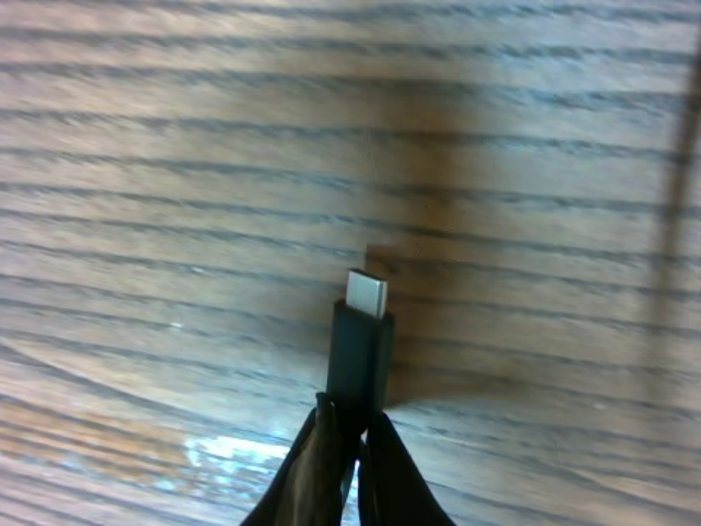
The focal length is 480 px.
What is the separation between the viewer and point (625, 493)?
0.104 metres

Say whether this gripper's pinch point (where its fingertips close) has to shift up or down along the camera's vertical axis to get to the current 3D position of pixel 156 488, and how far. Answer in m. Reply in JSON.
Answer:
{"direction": "down", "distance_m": 0.022}

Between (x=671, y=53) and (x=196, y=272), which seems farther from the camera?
(x=196, y=272)

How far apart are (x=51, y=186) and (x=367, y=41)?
0.073 meters

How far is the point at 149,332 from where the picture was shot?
0.109 meters

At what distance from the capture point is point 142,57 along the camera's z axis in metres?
0.093

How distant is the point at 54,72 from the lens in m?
0.096

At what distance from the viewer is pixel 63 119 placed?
9.8 centimetres

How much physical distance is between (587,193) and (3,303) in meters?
0.130

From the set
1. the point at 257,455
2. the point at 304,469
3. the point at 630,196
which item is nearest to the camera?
the point at 304,469

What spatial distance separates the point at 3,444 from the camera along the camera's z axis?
122 millimetres

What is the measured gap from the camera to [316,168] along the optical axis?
3.72 inches

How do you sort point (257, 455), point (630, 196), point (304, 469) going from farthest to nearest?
point (257, 455) → point (630, 196) → point (304, 469)

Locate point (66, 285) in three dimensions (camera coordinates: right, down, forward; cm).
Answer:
(-6.4, 0.5, 10.8)

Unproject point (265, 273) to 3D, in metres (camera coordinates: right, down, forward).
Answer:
(-0.018, 0.002, 0.102)

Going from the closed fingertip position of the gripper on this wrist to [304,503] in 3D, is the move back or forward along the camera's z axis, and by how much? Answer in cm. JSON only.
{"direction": "back", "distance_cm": 3.5}

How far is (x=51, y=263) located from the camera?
10.7 centimetres

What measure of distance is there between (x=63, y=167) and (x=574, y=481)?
0.131 m

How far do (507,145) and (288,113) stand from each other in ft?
0.140

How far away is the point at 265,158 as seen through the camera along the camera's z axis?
0.313ft

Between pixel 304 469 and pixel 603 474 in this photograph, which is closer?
pixel 304 469

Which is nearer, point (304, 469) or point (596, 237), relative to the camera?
point (304, 469)

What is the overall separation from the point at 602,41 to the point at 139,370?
118 mm

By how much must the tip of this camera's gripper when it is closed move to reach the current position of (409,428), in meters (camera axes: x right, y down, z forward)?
(0.011, 0.003, 0.012)

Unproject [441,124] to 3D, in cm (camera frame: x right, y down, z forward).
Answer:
(1.7, -2.6, 9.0)

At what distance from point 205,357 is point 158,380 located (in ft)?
0.045

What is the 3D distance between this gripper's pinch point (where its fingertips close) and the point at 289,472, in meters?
0.029
